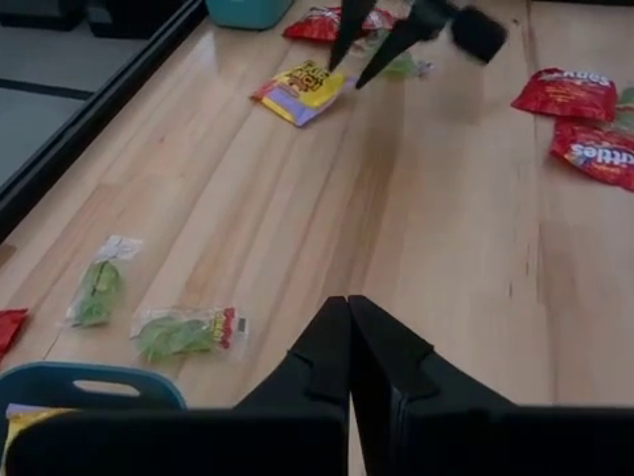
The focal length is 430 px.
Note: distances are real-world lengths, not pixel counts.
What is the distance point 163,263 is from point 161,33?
1.056 feet

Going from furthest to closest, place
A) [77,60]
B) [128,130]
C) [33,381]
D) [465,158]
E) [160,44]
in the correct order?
1. [77,60]
2. [160,44]
3. [128,130]
4. [465,158]
5. [33,381]

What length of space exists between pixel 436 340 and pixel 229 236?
0.525 feet

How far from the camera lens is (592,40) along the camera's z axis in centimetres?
47.1

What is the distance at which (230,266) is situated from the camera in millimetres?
297

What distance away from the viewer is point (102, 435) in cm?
3.5

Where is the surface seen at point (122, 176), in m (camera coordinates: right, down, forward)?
(-0.166, -0.052, 0.357)

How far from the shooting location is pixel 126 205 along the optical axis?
0.336 m

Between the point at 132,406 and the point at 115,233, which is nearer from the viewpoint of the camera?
the point at 132,406

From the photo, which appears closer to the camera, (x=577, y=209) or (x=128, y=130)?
(x=577, y=209)

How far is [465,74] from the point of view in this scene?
43.6 cm

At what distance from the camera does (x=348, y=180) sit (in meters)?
0.346

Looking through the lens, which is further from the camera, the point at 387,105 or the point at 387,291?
the point at 387,105

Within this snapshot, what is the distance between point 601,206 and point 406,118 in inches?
6.75

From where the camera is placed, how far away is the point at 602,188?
0.334m

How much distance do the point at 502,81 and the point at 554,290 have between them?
0.791 ft

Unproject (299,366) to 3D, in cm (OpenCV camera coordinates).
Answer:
(-0.3, 2.1, 6.9)

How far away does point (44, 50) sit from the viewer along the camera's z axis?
2.185 metres

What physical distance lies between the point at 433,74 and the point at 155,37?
0.311 meters

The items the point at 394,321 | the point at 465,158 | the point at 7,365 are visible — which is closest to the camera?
the point at 394,321

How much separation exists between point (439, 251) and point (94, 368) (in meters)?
0.222

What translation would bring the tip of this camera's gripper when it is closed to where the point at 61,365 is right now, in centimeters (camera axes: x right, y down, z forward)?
(-12.3, 3.8, 8.0)

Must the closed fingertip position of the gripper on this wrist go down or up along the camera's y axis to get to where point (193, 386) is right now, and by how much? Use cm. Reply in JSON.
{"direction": "down", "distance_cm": 6.6}

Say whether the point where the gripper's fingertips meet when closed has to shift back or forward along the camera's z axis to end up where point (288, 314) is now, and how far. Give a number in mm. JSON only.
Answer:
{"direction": "forward", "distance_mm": 163}

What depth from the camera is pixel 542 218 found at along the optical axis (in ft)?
1.040

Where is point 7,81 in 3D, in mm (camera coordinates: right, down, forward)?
(-1507, -762, 2012)

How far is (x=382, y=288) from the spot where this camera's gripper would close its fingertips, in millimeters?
177
